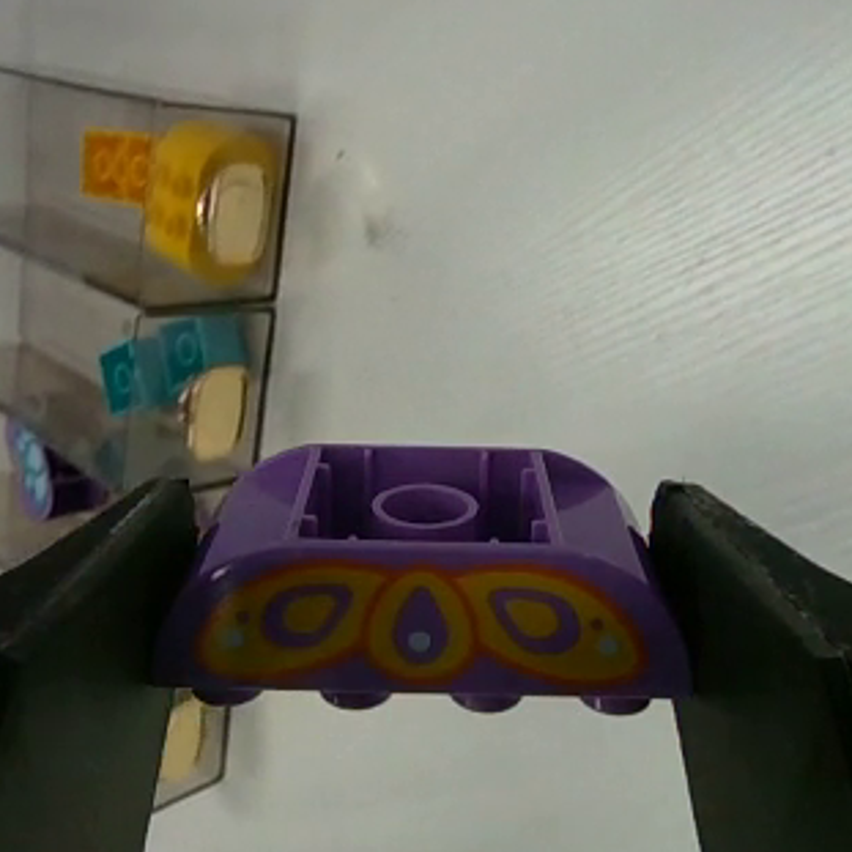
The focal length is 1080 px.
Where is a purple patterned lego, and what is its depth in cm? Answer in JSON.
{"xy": [365, 573], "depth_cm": 12.0}
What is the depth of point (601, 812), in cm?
35.8
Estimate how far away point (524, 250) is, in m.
0.360
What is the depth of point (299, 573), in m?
0.120
